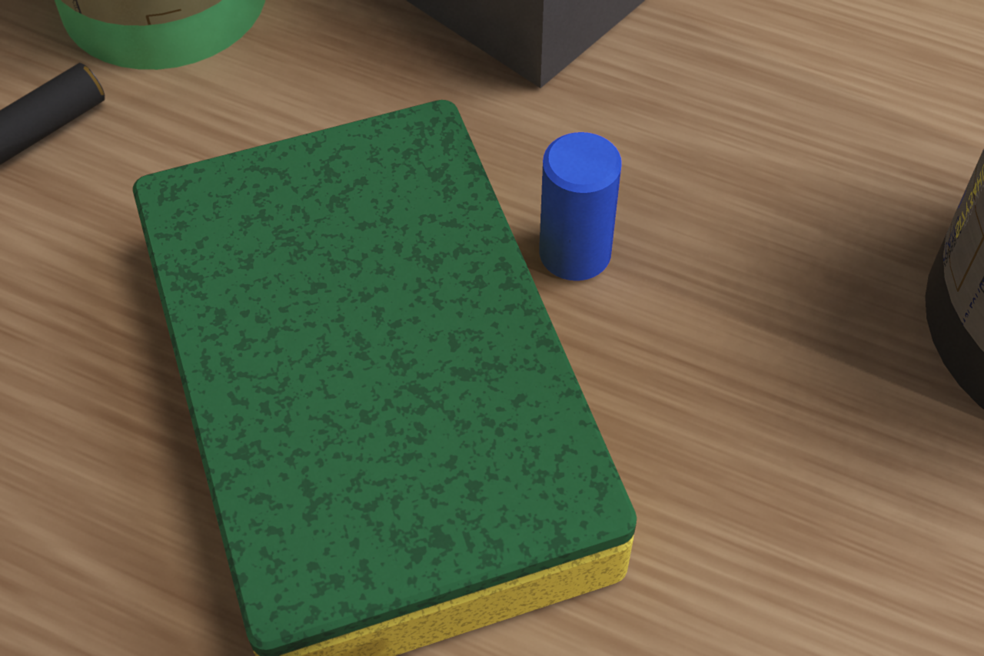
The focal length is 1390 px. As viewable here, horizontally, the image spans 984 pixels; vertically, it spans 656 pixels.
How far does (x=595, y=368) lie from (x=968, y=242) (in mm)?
79

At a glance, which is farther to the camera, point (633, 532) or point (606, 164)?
point (606, 164)

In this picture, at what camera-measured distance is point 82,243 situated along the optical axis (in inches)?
12.31

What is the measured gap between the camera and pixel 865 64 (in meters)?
0.342

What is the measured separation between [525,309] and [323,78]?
0.331 feet

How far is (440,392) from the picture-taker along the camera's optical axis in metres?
0.262

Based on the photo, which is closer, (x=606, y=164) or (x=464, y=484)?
(x=464, y=484)

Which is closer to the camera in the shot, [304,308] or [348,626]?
[348,626]

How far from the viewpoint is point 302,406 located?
0.260 metres

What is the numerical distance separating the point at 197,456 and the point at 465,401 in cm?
6.0

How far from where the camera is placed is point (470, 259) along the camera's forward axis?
279mm

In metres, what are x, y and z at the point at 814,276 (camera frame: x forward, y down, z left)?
(0.307, -0.011, -0.071)

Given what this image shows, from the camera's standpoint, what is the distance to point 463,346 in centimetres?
26.8

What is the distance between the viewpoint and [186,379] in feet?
0.866

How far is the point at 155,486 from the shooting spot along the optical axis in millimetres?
279

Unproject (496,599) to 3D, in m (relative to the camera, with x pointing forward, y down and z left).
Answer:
(0.251, 0.049, -0.001)

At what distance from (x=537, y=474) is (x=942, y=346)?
9.9 centimetres

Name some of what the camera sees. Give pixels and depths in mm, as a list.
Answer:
- sponge [377,390]: 262 mm
